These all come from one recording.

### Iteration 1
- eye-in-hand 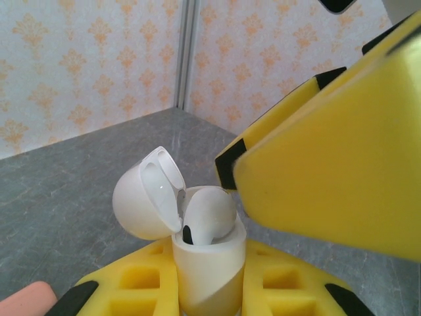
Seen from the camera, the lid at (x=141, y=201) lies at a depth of 2.5 in.
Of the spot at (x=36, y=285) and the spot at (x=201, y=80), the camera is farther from the spot at (x=201, y=80).
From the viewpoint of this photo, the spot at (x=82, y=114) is 24.7 in away.
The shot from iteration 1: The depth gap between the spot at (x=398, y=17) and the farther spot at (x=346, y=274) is 11.2 in.

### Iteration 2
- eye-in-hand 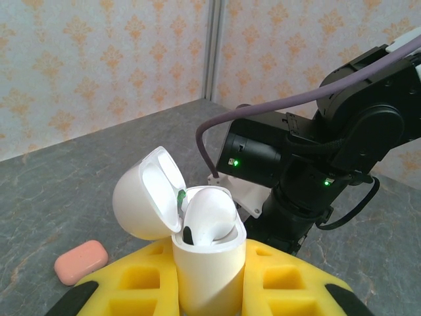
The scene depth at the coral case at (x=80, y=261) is 12.8 in.
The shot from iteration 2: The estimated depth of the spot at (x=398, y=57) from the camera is 6.4 in.
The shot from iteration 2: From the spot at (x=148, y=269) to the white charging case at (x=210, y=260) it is 0.7 in.

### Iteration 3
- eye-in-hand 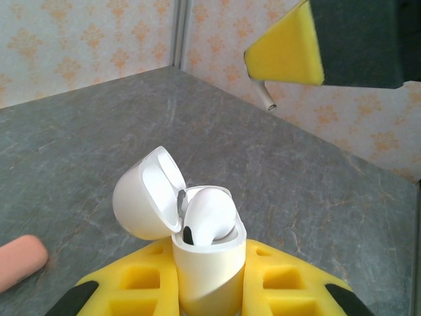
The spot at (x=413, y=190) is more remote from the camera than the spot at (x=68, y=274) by 9.4 in.
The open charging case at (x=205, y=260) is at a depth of 2.5 in.

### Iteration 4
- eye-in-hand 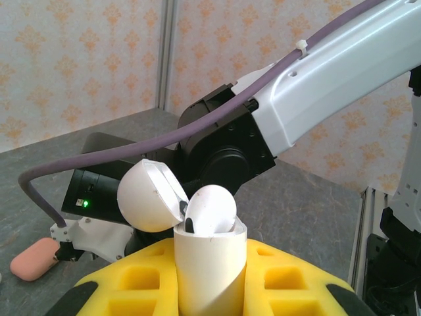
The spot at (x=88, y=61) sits 26.7 in from the camera.
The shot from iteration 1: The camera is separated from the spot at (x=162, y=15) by 27.3 in.

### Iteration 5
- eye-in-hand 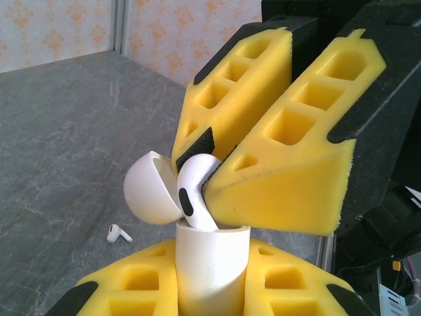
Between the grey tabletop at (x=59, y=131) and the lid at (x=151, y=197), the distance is 18.1 in.

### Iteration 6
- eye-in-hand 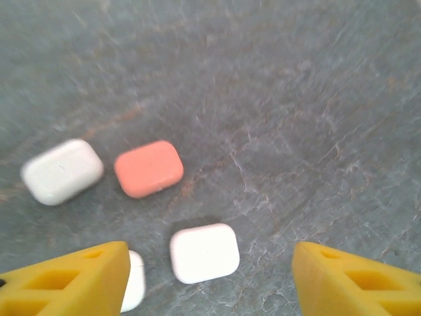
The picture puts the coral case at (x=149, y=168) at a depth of 9.3 in.
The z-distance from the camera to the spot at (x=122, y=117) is 10.7 in.
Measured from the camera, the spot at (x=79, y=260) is 3.0 in away.
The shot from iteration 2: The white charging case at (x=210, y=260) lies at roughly 2.5 in from the camera.
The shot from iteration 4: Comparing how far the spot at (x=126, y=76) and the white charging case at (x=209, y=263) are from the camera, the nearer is the white charging case at (x=209, y=263).
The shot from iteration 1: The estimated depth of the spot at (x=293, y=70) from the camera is 25.2 in.
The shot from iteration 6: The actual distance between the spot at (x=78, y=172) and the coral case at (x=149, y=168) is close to 2.3 in.
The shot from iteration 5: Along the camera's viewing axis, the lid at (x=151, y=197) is 2.6 in out.
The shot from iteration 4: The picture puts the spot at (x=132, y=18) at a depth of 29.2 in.
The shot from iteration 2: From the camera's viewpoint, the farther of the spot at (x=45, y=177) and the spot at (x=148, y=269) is the spot at (x=45, y=177).
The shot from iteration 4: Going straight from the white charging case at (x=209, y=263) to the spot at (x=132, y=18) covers 32.7 in.
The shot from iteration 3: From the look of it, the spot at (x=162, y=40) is 29.9 in from the camera.
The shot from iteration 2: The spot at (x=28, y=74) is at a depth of 19.8 in.
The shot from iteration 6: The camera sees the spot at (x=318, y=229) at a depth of 10.7 in.
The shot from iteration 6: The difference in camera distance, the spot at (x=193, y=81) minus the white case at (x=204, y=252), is 3.6 in.
